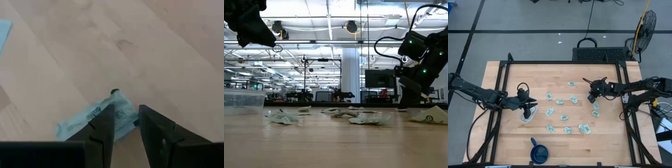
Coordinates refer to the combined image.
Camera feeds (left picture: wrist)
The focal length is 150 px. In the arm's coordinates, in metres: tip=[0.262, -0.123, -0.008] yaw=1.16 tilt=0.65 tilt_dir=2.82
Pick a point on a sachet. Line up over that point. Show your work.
Sachet: pixel (124, 112)
Where the gripper would land: (126, 111)
Gap right in the picture ~ -0.001 m
Gap up in the picture ~ -0.001 m
Picture right, in the arm's axes = (cos(yaw), sin(yaw)) = (cos(1.16), sin(1.16)) = (0.399, 0.917)
Picture up, in the arm's axes = (-sin(yaw), cos(yaw)) = (-0.917, 0.399)
Move = gap right * picture right + gap up * picture up = -0.001 * (0.399, 0.917) + (-0.001) * (-0.917, 0.399) = (0.001, -0.001) m
Goal = tip + move = (0.262, -0.123) + (0.001, -0.001) = (0.263, -0.124) m
Length of the move = sqrt(0.001**2 + (-0.001)**2) = 0.001 m
Lined up before moving (within 0.02 m)? 0.001 < 0.02, so yes
